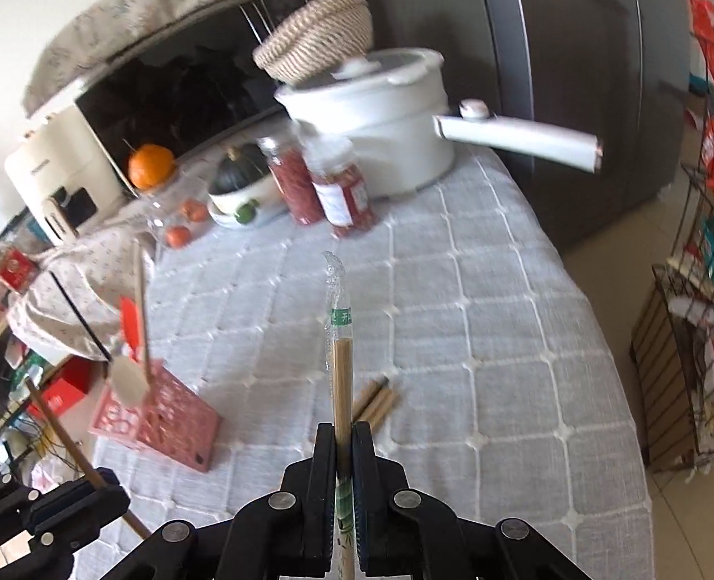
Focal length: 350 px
the surface at (54, 262) vs the surface at (635, 392), which is further away
Answer: the surface at (54, 262)
If you measured straight from the surface at (264, 442) to the surface at (633, 364) with a ruler, what would you get, in mm?
Answer: approx. 654 mm
Camera-to-surface at (633, 364) range, in mm?
Answer: approx. 497 mm
From this vantage point, how far off is the surface at (304, 265), in mm?
Answer: approx. 432 mm
